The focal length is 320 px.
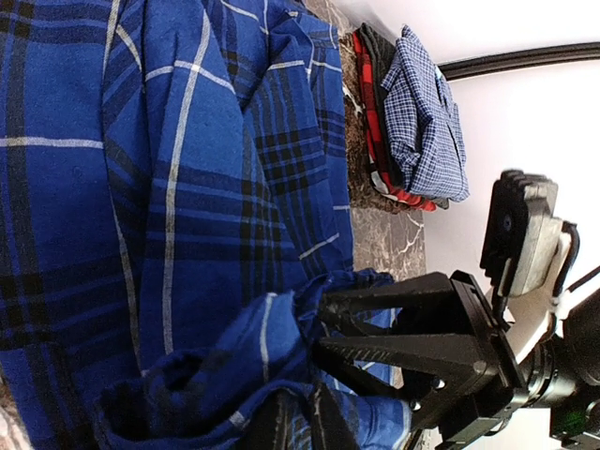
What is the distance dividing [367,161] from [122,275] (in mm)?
310

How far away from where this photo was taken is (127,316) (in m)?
0.109

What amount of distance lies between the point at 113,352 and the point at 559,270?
0.190 meters

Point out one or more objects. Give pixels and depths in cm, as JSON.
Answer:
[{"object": "red shirt", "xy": [370, 112], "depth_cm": 35.1}]

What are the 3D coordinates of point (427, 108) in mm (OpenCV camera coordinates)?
(144, -125, 304)

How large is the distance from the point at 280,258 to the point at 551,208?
13.5 cm

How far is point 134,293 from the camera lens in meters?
0.113

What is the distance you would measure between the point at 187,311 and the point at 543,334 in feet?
0.578

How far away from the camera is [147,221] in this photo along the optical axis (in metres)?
0.113

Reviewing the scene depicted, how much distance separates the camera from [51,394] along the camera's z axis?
0.261ft

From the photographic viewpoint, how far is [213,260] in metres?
0.134

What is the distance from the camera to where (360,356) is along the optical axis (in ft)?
0.439

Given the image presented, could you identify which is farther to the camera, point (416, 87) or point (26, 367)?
point (416, 87)

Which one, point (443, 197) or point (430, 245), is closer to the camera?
point (443, 197)

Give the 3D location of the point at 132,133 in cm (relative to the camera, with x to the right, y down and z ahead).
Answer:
(-6.4, -3.7, 11.5)

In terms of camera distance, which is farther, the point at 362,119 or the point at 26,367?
the point at 362,119

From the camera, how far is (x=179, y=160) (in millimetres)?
122

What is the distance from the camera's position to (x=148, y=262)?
11.3cm
